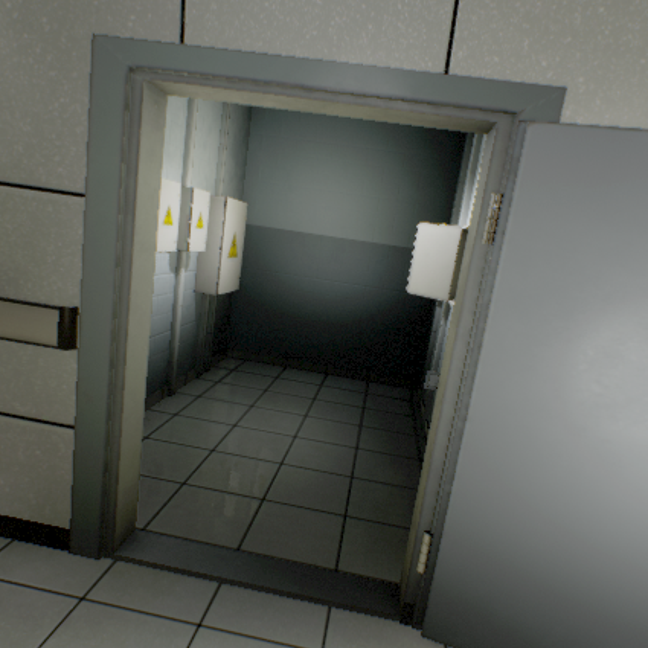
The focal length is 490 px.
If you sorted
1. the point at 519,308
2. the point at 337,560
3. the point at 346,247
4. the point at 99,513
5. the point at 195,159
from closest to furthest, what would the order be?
1. the point at 519,308
2. the point at 99,513
3. the point at 337,560
4. the point at 195,159
5. the point at 346,247

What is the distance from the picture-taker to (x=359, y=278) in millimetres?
5629

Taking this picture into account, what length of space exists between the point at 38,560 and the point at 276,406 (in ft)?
8.24

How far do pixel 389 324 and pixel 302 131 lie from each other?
2.36 meters

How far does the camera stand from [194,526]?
256 cm

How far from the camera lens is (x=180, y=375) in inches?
183

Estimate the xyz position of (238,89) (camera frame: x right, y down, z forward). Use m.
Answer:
(-0.32, -0.87, 1.85)

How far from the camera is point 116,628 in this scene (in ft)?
6.11

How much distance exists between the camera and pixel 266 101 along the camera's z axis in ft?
6.36

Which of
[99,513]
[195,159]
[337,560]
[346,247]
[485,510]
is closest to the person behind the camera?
[485,510]

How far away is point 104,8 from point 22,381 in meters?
1.56

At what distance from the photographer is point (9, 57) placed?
1.96 m

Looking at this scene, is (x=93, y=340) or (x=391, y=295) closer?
(x=93, y=340)

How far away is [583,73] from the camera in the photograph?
169 centimetres

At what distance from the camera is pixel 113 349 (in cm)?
207

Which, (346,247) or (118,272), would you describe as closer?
(118,272)

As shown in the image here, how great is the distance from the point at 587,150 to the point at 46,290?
2.14 m

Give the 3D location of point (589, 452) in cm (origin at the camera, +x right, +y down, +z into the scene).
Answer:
(94, 46, 170)

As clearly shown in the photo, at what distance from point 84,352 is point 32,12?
1.33 metres

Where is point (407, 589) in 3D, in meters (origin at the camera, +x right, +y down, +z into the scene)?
(0.36, 1.14, 2.06)

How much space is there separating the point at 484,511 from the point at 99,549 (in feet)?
5.59

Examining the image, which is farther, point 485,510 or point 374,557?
point 374,557

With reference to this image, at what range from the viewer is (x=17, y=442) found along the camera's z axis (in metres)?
2.22
